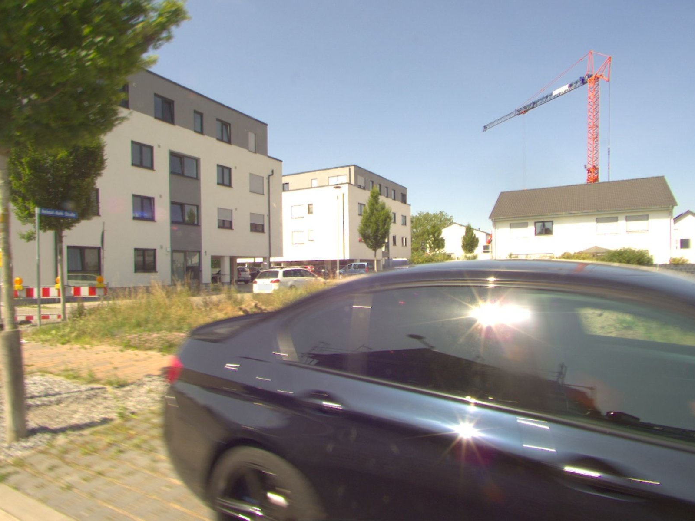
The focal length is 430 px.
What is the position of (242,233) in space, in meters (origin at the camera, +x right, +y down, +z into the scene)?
(-7.63, -1.90, 30.59)

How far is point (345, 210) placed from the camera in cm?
4543

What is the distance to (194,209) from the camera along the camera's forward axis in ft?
92.7

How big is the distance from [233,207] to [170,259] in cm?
653

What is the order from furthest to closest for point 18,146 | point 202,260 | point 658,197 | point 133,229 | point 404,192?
1. point 404,192
2. point 658,197
3. point 202,260
4. point 133,229
5. point 18,146

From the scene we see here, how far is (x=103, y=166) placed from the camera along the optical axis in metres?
11.8

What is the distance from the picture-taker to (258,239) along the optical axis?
3221 cm

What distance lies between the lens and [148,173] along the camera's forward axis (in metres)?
23.9

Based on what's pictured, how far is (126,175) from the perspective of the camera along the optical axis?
2263 cm

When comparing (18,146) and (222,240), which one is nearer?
(18,146)

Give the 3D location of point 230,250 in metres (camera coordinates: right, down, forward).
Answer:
(-8.18, -0.65, 29.55)

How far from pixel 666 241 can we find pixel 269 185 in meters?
32.4

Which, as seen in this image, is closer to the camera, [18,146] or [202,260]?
[18,146]

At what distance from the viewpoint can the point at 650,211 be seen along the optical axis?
36.0m

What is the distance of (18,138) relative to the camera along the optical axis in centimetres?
440

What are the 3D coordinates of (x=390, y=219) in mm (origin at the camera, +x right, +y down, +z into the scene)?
(2850, -2665, 28999)

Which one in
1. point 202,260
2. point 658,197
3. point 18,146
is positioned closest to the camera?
point 18,146

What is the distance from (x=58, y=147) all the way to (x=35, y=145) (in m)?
0.25

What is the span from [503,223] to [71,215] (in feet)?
124

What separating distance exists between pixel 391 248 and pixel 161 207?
3526 cm

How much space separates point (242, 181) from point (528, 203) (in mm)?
28448

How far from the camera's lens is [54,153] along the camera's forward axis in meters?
4.82

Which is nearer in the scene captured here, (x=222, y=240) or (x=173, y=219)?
(x=173, y=219)
